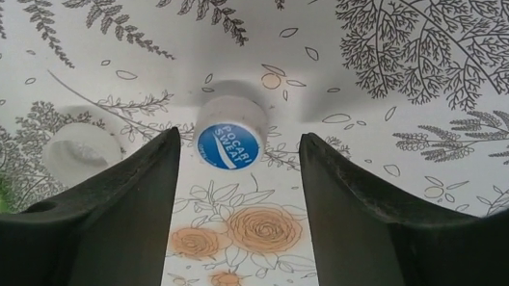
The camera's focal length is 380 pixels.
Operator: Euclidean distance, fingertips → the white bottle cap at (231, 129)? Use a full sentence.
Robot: The gap from the gripper tips to the white bottle cap at (231, 129) is around 6 millimeters.
